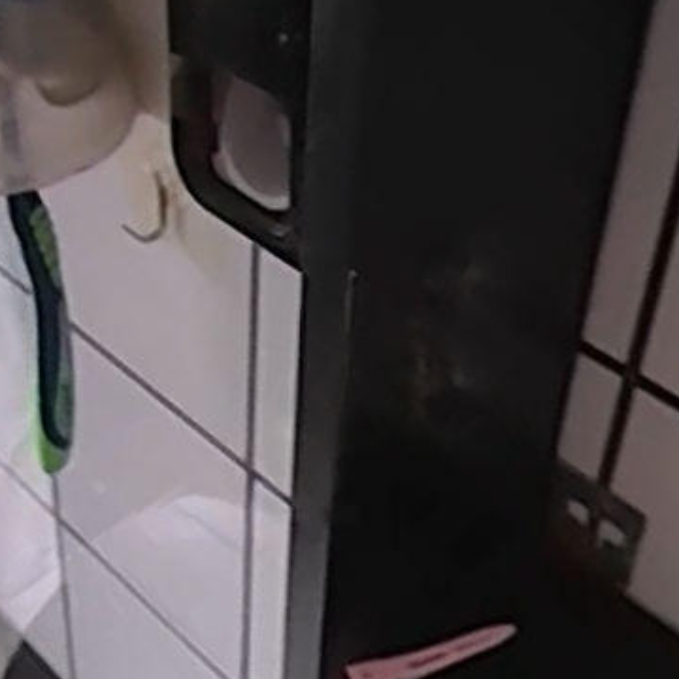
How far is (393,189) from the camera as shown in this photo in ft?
0.888

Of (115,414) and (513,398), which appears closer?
(513,398)

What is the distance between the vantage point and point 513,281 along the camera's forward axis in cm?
32.2

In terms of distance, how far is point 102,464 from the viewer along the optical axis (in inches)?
47.44

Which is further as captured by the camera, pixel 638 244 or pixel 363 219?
pixel 638 244

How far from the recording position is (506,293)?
323mm

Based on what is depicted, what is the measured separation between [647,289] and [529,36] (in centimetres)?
10.3

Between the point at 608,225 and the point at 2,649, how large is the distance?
873 mm

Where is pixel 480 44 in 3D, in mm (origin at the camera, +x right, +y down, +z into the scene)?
(27, -57, 261)

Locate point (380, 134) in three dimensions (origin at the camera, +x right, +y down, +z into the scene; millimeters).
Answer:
(8, -39, 260)

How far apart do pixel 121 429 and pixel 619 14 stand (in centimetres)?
92.9

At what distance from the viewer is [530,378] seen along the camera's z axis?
1.170ft

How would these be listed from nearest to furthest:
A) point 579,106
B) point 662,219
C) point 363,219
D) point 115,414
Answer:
point 363,219
point 579,106
point 662,219
point 115,414

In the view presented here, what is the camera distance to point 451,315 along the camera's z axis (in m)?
0.314

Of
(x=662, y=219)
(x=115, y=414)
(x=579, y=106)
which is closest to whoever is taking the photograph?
(x=579, y=106)

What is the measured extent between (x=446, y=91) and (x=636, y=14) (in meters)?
0.069

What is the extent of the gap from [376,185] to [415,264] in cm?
2.7

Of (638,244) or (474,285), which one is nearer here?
(474,285)

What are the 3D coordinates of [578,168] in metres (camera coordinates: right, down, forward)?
(0.055, -0.040, 0.319)

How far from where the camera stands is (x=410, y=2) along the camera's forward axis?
0.799 feet

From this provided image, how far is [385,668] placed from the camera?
1.227 feet

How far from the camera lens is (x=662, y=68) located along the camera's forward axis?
0.318m

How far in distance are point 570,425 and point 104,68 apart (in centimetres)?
16.8
